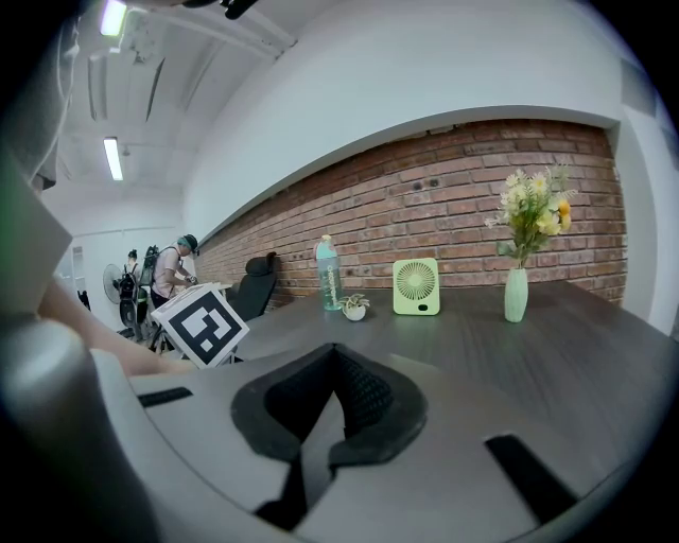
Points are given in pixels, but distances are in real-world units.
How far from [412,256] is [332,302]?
39.6 cm

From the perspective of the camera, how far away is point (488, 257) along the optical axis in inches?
19.55

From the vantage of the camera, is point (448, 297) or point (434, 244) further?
point (434, 244)

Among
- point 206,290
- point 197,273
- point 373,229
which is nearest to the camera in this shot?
point 206,290

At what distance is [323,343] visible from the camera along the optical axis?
1.192 ft

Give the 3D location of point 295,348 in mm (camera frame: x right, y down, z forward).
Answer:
(-105, 191, 351)

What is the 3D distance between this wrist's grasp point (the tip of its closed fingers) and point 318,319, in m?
0.420

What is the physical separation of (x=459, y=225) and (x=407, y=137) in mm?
441

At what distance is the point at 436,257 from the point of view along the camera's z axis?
0.609m

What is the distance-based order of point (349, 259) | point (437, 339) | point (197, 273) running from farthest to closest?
point (197, 273) > point (349, 259) > point (437, 339)

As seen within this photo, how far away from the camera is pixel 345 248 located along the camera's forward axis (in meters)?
0.834

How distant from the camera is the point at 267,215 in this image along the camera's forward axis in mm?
1140

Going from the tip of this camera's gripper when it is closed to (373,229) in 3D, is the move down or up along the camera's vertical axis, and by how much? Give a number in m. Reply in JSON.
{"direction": "up", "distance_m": 0.235}

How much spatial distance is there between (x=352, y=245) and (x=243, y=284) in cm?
92.3

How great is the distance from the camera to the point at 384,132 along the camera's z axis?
0.517m

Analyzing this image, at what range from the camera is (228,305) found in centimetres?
14.1

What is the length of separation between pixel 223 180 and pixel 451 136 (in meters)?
1.829

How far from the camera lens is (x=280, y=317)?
557mm

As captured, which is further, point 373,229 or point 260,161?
point 260,161

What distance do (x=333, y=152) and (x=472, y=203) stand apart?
2.067 ft

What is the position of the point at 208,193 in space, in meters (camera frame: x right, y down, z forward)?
(-1.617, -0.921, 1.547)

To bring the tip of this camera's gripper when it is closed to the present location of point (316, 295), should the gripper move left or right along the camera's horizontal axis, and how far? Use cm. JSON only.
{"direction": "left", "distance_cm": 11.1}

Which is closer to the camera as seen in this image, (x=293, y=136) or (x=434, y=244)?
(x=434, y=244)

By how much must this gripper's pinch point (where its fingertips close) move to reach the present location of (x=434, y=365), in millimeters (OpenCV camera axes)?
(170, 114, 121)

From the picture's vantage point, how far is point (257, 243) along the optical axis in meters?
1.268

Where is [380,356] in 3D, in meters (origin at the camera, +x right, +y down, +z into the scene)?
(0.078, 0.171, 0.281)

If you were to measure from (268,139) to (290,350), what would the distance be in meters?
1.218
